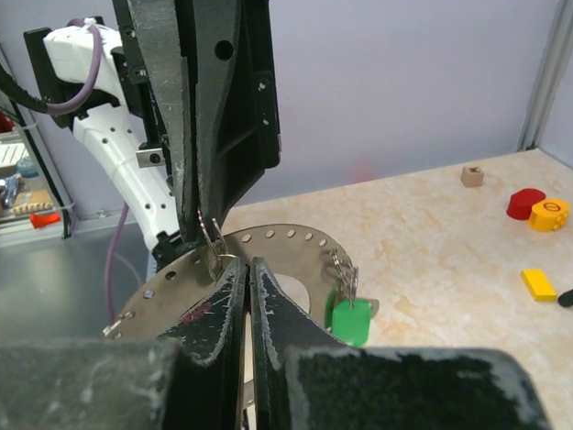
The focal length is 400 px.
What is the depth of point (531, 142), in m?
0.887
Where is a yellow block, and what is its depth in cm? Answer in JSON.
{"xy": [542, 292], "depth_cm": 53.8}
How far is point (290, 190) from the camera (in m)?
0.874
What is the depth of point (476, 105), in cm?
83.4
